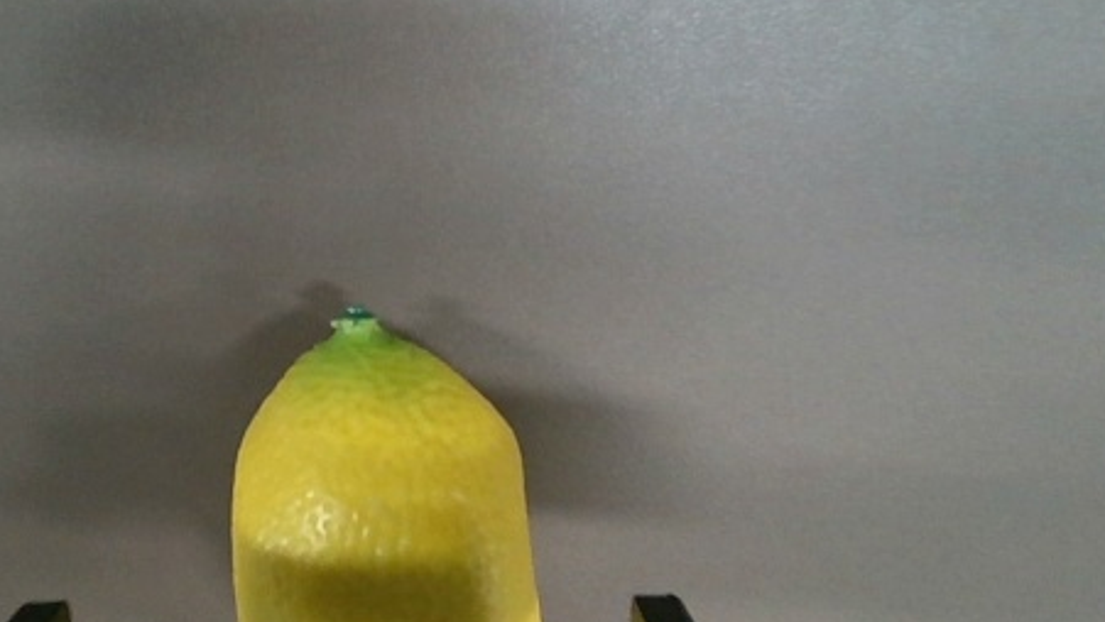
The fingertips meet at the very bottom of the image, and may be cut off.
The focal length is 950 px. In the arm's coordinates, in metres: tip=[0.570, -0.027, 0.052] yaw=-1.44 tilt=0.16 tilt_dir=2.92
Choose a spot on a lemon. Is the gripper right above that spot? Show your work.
Lemon: at (385, 569)
Going straight down, the gripper lands at: (354, 610)
Offset right in the image ~ 0.005 m
Offset up in the image ~ 0.009 m
Image right, in the arm's axes = (cos(yaw), sin(yaw)) = (cos(-1.44), sin(-1.44)) = (0.130, -0.991)
Image up, in the arm's axes = (-sin(yaw), cos(yaw)) = (0.991, 0.130)
Move = offset right * image right + offset up * image up = 0.005 * (0.130, -0.991) + 0.009 * (0.991, 0.130) = (0.010, -0.004) m
Target = tip + move = (0.570, -0.027) + (0.010, -0.004) = (0.580, -0.031) m
Distance to move = sqrt(0.010**2 + (-0.004)**2) = 0.011 m
Lined up (within 0.02 m)? 0.011 < 0.02, so yes
